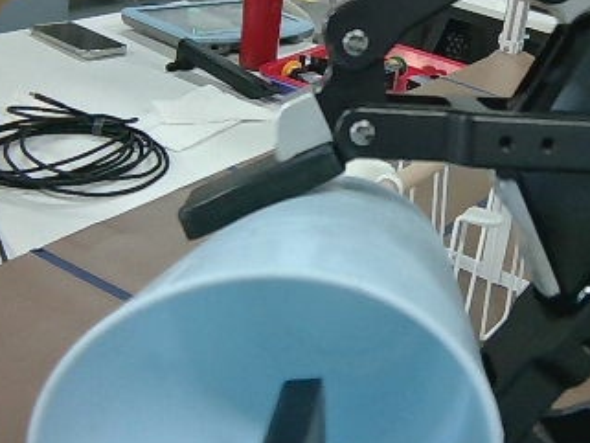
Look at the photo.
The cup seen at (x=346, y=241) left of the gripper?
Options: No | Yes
Yes
